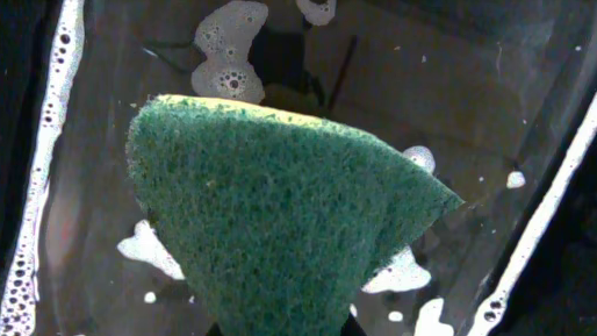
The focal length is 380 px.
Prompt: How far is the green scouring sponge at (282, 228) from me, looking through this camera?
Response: The green scouring sponge at (282, 228) is at a depth of 6.6 cm.

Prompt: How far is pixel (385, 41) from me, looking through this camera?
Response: Pixel (385, 41) is at a depth of 12.3 cm.

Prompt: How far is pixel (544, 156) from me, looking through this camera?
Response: Pixel (544, 156) is at a depth of 14.1 cm.

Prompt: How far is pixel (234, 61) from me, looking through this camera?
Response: Pixel (234, 61) is at a depth of 11.8 cm.

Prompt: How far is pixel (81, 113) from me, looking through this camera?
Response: Pixel (81, 113) is at a depth of 11.4 cm.

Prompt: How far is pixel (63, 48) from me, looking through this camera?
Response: Pixel (63, 48) is at a depth of 10.6 cm.

